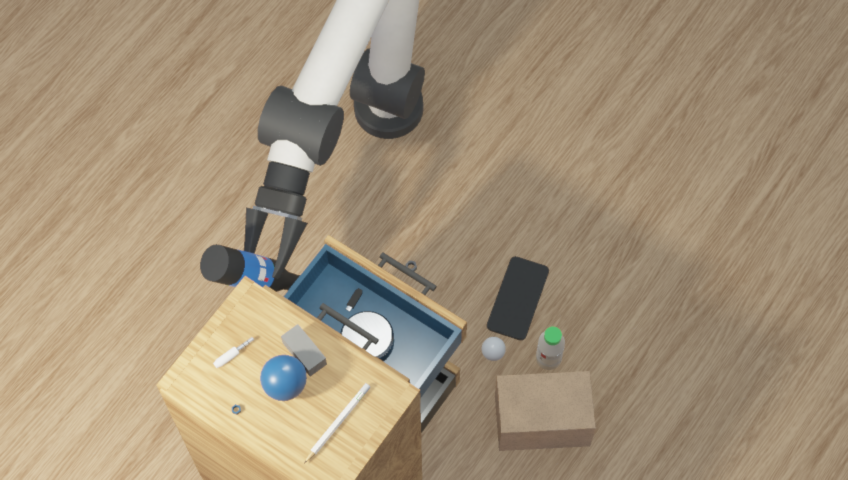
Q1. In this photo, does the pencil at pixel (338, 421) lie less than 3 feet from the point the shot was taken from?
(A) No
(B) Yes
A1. A

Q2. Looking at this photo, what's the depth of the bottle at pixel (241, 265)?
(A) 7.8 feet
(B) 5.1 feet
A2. A

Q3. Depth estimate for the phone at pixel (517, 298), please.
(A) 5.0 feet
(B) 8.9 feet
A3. B

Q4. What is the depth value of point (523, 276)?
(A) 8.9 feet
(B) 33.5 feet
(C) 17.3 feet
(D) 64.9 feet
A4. A

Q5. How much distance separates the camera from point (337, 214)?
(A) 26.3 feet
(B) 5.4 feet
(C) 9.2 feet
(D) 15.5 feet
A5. C

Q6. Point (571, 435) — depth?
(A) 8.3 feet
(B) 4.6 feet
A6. A

